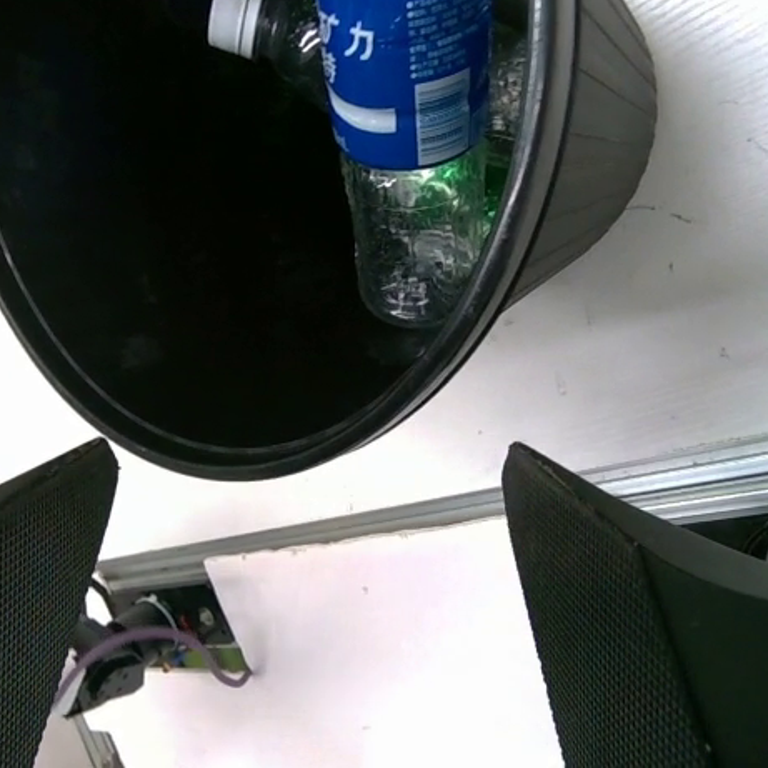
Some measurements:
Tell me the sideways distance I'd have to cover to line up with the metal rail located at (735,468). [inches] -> 9 inches to the right
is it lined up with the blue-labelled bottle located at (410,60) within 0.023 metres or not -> no
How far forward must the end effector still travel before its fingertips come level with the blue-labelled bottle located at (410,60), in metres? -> ~0.14 metres
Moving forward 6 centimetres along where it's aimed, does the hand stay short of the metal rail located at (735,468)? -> yes
